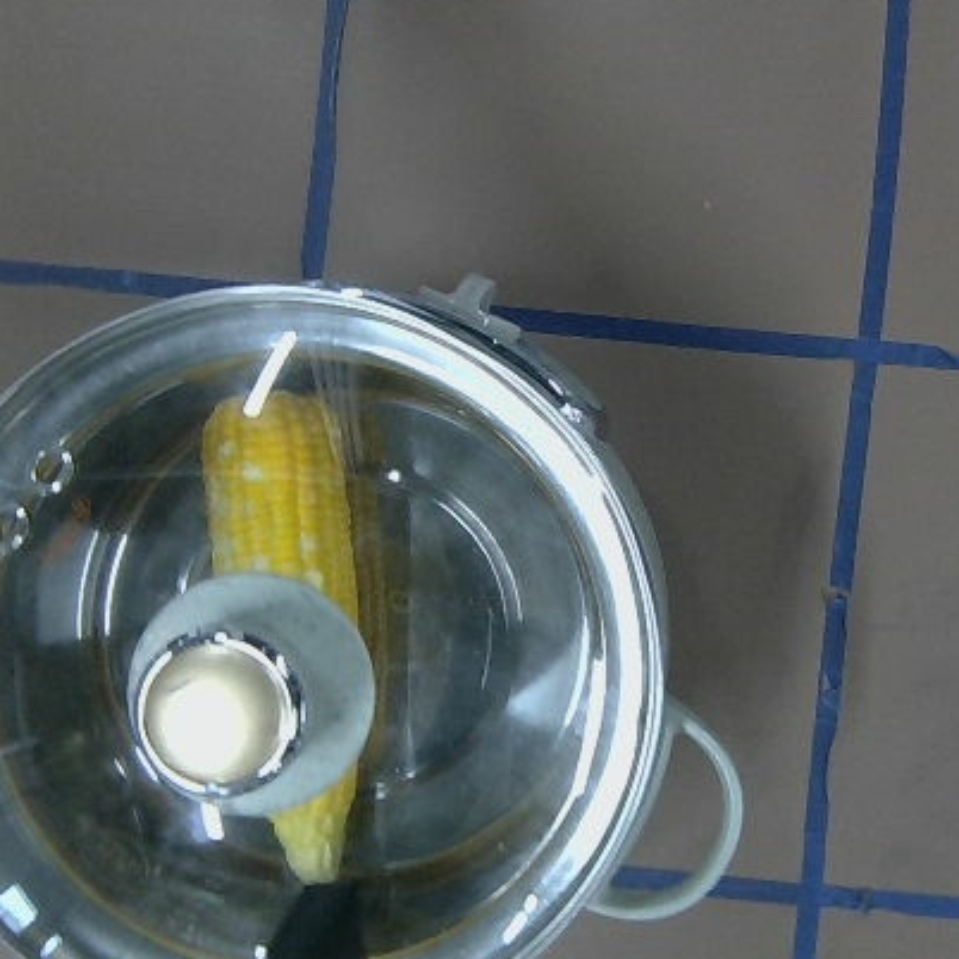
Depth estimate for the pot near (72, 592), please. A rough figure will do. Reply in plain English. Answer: The range from the camera to the pot is 38 centimetres.
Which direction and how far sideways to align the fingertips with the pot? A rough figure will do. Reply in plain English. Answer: The lateral offset of the pot from the gripper fingertips is 20 centimetres to the left.
